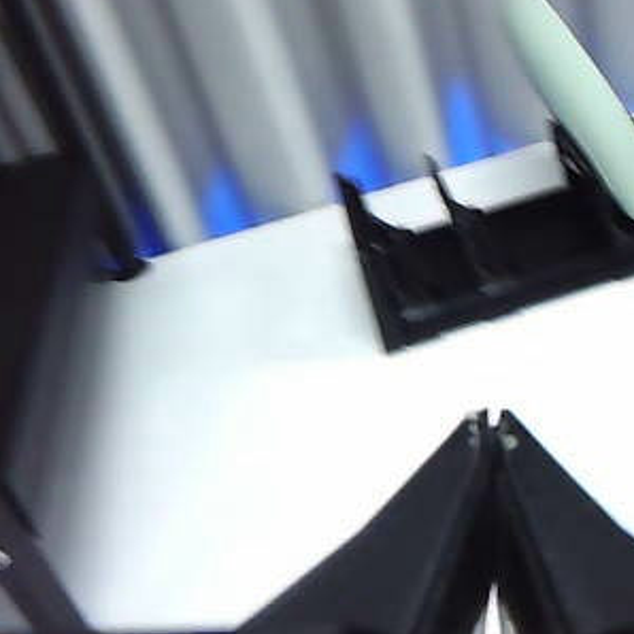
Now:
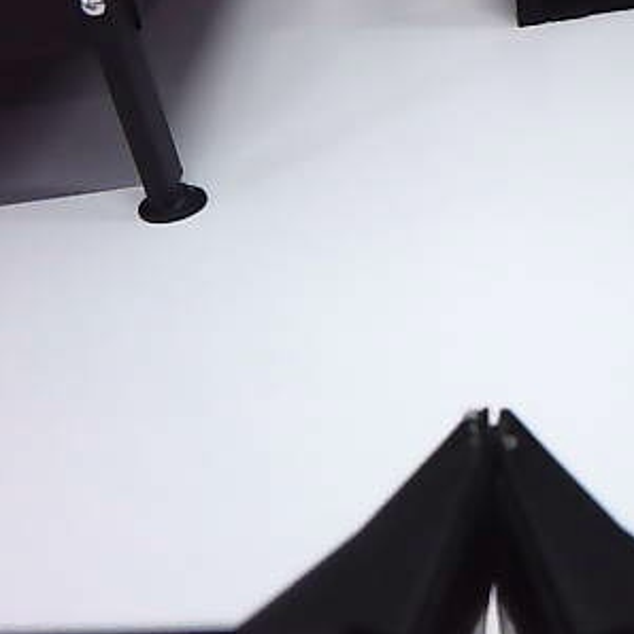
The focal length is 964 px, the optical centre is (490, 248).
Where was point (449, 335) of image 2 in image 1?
out of view
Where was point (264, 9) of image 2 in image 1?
[144, 329]
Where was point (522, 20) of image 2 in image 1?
[386, 346]
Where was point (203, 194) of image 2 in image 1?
out of view
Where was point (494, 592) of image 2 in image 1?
on the gripper
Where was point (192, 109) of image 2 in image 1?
[91, 501]
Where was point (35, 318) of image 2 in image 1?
out of view
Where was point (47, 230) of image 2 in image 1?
out of view
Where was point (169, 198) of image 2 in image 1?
out of view
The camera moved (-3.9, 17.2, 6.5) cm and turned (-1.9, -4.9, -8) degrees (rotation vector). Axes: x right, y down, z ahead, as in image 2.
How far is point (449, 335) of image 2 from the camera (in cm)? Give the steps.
Same point in image 1: out of view, so can't triangulate
Depth ~ 32.6 cm
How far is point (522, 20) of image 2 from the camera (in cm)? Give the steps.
Same point in image 1: (386, 346)
Lens distortion: small
Without the rotation = (386, 346) rotated by (1.9, 4.9, 8) degrees = (458, 304)
Parallax in y = 304 - 20 = 284 px
Pixels from centre = 304 - 248 = 56 px
Depth = (focal length * move down - pixels from centre * move ahead) / parallax = (964 * 17.2 - 56 * 6.5) / 284 = (16580.8 - 364) / 284 = 16216.8 / 284 = 57.1 cm
